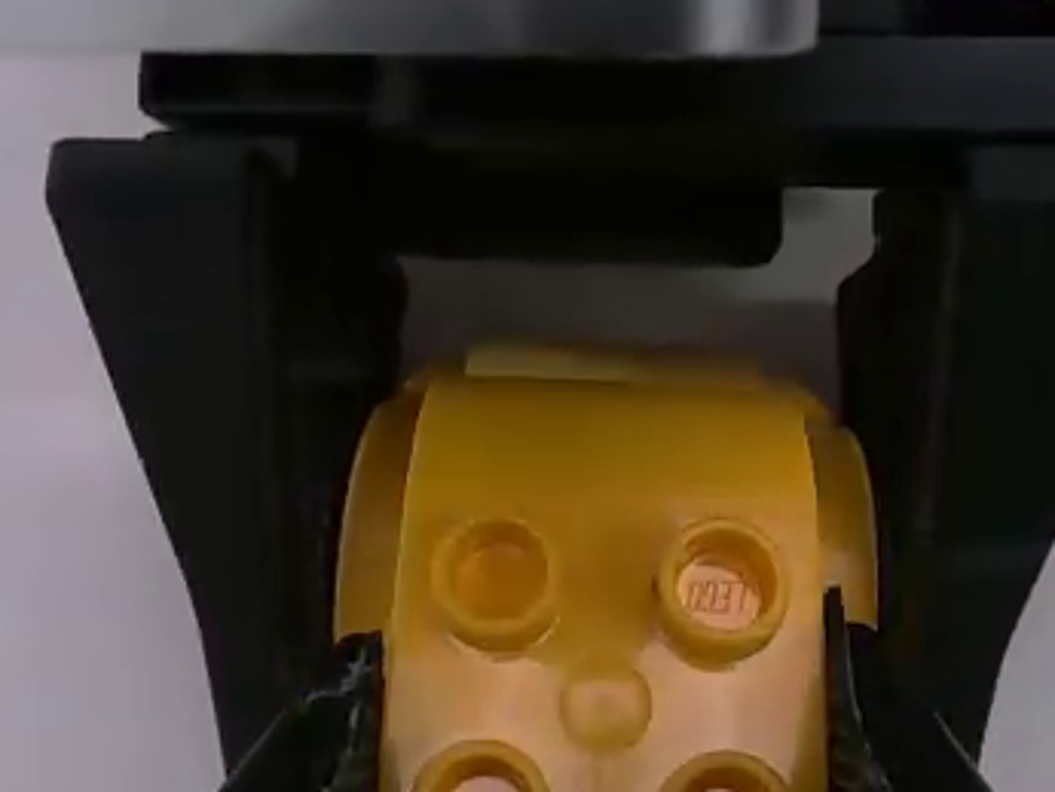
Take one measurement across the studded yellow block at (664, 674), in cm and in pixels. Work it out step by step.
Physical size ~ 3.2 cm
Endpoints: (386, 674), (821, 674)
Size in the image = 821 - 386 = 435 px
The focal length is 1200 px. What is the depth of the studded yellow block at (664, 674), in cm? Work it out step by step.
Distance from the camera = focal length * physical size / size in the image = 1200 * 3.2 / 435 = 8.8 cm
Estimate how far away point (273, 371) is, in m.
0.10
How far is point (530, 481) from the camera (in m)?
0.09
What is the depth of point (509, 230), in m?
0.15
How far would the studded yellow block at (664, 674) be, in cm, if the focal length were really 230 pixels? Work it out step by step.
Distance from the camera = focal length * physical size / size in the image = 230 * 3.2 / 435 = 1.7 cm
